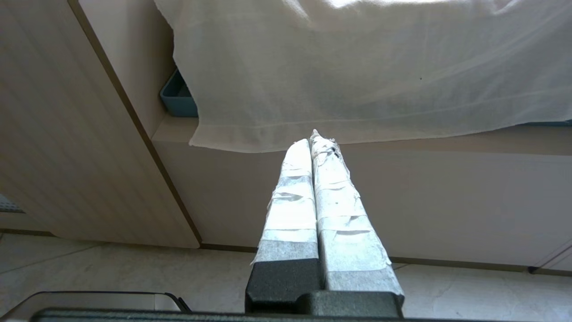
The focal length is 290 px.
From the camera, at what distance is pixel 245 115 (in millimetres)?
440

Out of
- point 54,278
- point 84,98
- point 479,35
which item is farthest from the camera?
point 54,278

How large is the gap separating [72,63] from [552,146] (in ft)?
2.252

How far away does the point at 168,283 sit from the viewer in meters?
0.720

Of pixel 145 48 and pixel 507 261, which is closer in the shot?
pixel 145 48

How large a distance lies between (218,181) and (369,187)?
0.275m

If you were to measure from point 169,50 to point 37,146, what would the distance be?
0.925ft

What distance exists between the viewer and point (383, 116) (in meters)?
0.449

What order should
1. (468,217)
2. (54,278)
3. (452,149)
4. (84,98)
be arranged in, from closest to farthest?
1. (84,98)
2. (452,149)
3. (468,217)
4. (54,278)

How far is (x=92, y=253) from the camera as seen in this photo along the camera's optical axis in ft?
2.568

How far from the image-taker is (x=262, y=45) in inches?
15.49

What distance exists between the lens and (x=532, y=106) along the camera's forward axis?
1.366ft

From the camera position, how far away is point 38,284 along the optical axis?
731 millimetres

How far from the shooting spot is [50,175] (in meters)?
0.553

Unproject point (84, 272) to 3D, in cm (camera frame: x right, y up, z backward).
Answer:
(-53.9, -29.1, -74.8)

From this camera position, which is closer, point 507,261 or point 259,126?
point 259,126

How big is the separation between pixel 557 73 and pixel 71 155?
766 millimetres

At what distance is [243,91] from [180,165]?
0.189m

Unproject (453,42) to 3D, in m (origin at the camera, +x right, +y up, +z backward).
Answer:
(0.219, 0.158, -0.374)

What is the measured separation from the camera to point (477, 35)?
0.367m

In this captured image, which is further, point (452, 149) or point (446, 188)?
point (446, 188)

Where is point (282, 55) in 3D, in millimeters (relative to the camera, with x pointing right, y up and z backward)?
(-8, 150, -400)

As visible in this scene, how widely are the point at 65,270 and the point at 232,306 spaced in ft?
1.533
